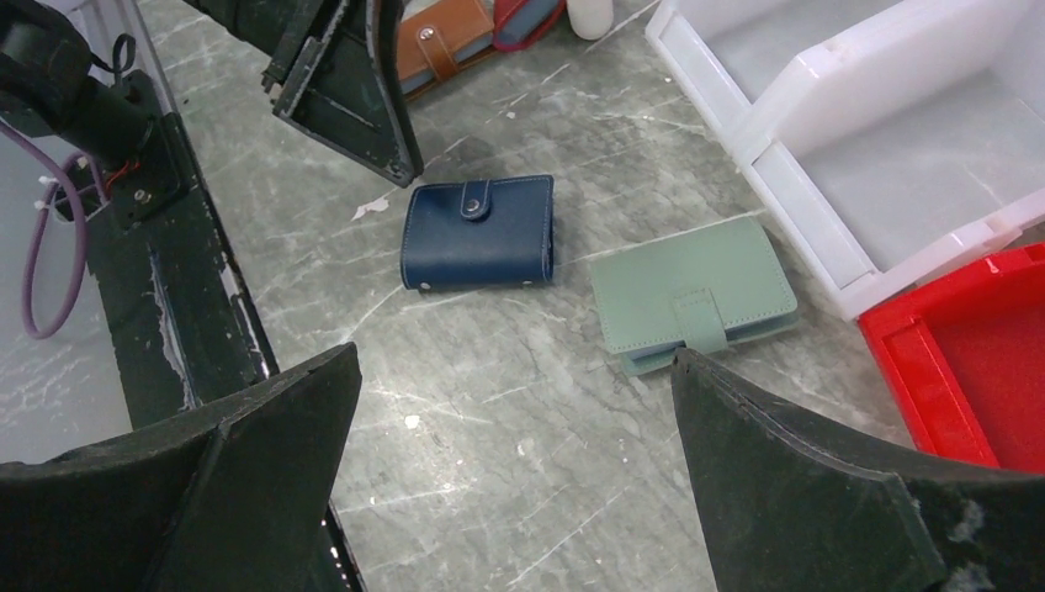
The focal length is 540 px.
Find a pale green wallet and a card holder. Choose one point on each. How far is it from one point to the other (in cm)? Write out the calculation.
Pale green wallet: at (694, 292), depth ≈ 30.3 cm
Card holder: at (444, 43), depth ≈ 43.2 cm
Gap in the image plane ≈ 26.0 cm
Depth gap = 43.2 - 30.3 = 12.9 cm
Total distance = sqrt(gap in the image plane^2 + depth gap^2) = sqrt(26.0^2 + 12.9^2) = 29.0 cm
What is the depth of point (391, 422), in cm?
35.9
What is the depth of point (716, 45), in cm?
39.3
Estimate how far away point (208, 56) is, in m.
0.561
